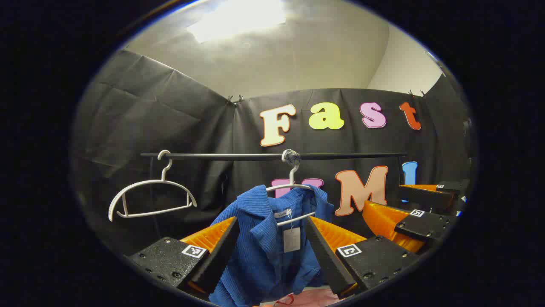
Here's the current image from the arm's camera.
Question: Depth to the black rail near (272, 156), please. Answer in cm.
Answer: 29.5 centimeters

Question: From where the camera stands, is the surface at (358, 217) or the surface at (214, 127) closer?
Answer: the surface at (358, 217)

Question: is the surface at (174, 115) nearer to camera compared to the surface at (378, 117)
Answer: yes

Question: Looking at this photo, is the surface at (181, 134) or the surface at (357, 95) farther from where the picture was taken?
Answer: the surface at (357, 95)

